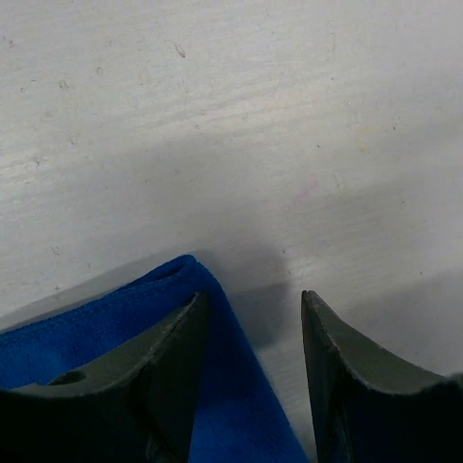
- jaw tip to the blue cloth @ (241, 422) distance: 6.5 centimeters
